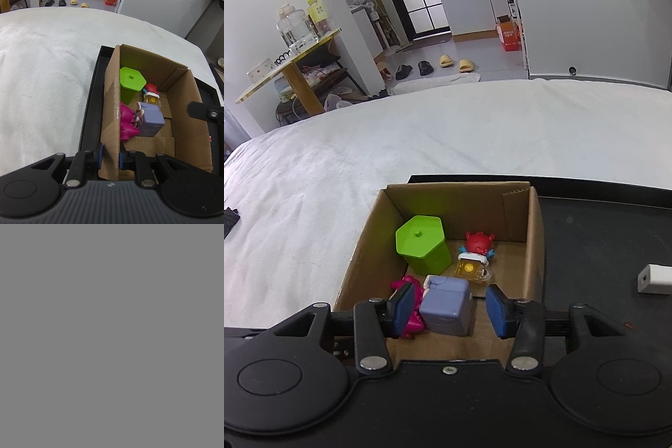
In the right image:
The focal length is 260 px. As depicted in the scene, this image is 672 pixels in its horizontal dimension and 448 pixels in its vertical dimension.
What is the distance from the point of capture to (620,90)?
15.87 inches

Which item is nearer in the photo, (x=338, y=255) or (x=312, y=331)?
(x=312, y=331)

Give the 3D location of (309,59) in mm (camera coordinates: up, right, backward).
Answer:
(1020, -856, -1164)

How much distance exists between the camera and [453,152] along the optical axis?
1.380 ft

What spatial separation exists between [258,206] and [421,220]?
55.3 cm

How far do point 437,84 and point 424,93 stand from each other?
3.734ft

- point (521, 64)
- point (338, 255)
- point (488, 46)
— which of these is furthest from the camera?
point (488, 46)

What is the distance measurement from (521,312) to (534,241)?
96 millimetres

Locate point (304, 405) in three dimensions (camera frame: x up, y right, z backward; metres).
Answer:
(-0.038, -0.030, -0.037)

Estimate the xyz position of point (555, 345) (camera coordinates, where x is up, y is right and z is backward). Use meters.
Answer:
(-0.109, 0.097, -0.197)

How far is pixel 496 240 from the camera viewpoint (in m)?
0.278

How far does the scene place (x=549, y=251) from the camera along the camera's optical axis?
0.883ft

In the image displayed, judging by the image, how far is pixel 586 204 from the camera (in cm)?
28.4

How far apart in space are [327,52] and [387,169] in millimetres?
1372

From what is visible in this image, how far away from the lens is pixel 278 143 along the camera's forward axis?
74.7cm

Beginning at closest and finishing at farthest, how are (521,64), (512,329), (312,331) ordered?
1. (312,331)
2. (512,329)
3. (521,64)

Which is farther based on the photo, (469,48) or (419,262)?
(469,48)

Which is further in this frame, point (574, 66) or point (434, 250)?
point (574, 66)

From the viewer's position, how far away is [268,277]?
0.376m

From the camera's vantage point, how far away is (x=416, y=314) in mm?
237

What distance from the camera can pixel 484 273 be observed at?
0.815ft

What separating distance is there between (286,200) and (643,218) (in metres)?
0.662

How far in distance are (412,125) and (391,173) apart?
145 millimetres
